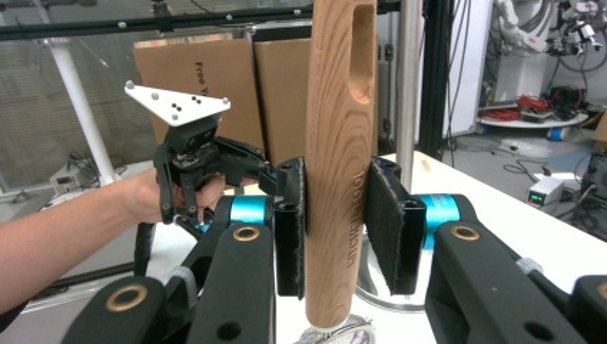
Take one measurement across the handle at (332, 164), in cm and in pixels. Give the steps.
True span ~ 1.9 cm
Edges: (307, 163), (369, 166)
Apparent span = sqrt((369 - 307)**2 + (166 - 163)**2) = 62 px
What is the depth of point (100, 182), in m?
2.034
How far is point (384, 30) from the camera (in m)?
2.047
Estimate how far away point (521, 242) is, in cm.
41.1
